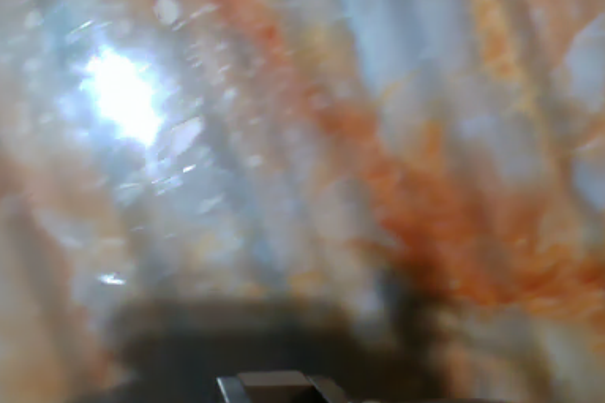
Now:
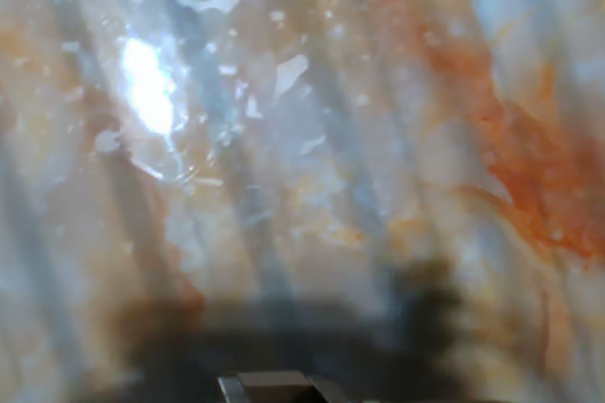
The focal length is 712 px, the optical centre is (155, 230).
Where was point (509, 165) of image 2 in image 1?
[400, 218]
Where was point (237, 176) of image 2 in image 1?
[139, 235]
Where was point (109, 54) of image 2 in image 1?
[7, 121]
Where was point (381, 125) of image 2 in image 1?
[275, 184]
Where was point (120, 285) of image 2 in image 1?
[27, 346]
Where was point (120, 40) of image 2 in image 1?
[17, 107]
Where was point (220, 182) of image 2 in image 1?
[123, 242]
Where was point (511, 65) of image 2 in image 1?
[397, 123]
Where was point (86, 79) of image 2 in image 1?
out of view
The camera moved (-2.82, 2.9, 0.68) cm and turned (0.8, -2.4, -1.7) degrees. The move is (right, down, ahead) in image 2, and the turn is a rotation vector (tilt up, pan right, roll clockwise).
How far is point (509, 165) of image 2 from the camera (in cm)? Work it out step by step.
Match in image 1: (400, 218)
Lens distortion: small
Without the rotation = (400, 218) rotated by (-0.8, 2.4, 1.7) degrees = (434, 236)
Parallax in x = 434 − 509 = -75 px
Pixels from centre = 434 − 155 = 279 px
Depth = (focal length × move right − pixels from centre × move ahead) / parallax = (712 × (-2.82) − 279 × 0.68) / (-75) = (-2007.84 − 189.72) / (-75) = -2197.56 / (-75) = 29.3 cm
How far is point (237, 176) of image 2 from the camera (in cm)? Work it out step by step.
Match in image 1: (139, 235)
Lens distortion: small
Without the rotation = (139, 235) rotated by (-0.8, 2.4, 1.7) degrees = (169, 245)
Parallax in y = 245 − 176 = 69 px
Pixels from centre = 245 − 230 = 15 px
Depth = (focal length × move down − pixels from centre × move ahead) / parallax = (712 × 2.9 − 15 × 0.68) / 69 = (2064.8 − 10.2) / 69 = 2054.6 / 69 = 29.8 cm
